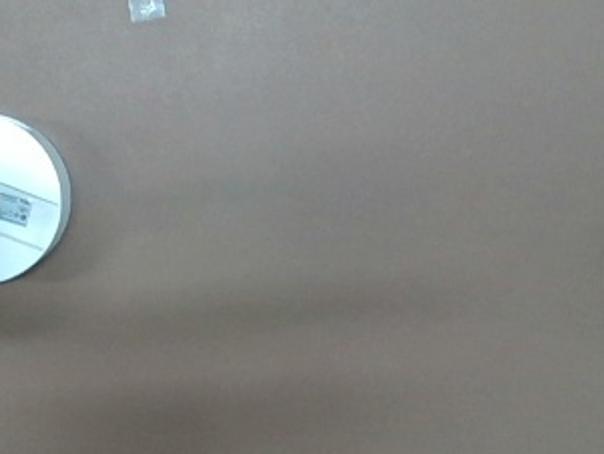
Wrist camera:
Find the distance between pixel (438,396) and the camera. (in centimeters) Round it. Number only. 60
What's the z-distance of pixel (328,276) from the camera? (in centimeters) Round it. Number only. 58
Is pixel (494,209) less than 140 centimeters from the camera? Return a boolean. true
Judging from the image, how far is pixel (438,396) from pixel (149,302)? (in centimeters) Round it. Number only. 23
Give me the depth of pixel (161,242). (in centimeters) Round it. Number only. 56
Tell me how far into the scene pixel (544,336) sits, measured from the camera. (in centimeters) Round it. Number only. 60
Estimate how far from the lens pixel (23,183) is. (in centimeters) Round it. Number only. 51
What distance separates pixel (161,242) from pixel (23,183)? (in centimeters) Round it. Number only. 11
